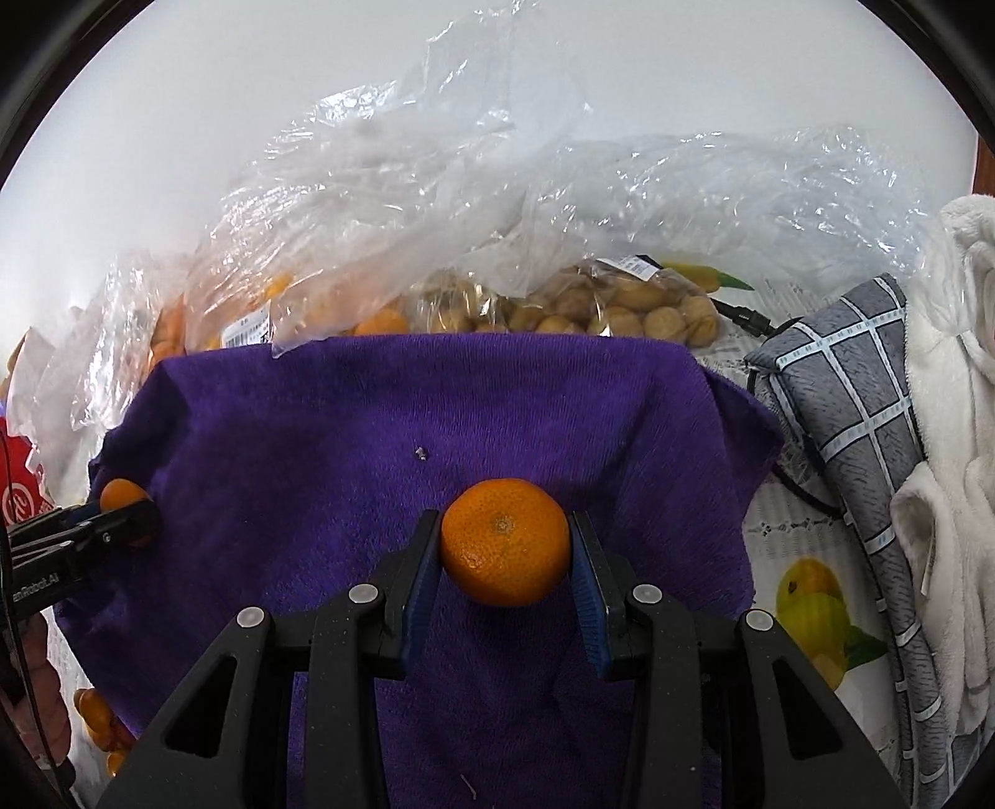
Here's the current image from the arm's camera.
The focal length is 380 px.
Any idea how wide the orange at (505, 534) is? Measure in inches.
1.4 inches

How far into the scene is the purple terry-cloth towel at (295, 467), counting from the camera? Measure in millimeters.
162 millimeters

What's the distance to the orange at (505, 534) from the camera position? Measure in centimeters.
9.8 centimeters

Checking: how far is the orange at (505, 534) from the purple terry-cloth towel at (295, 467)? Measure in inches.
4.7 inches

